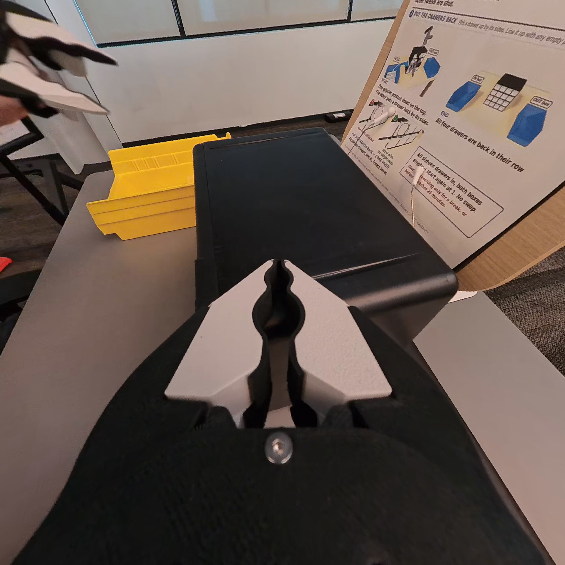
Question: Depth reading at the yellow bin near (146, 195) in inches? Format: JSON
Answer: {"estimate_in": 17.1}

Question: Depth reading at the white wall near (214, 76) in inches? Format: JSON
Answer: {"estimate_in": 88.6}

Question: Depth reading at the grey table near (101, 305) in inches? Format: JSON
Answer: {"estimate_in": 15.9}

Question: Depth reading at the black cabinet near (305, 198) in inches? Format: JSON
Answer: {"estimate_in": 8.0}

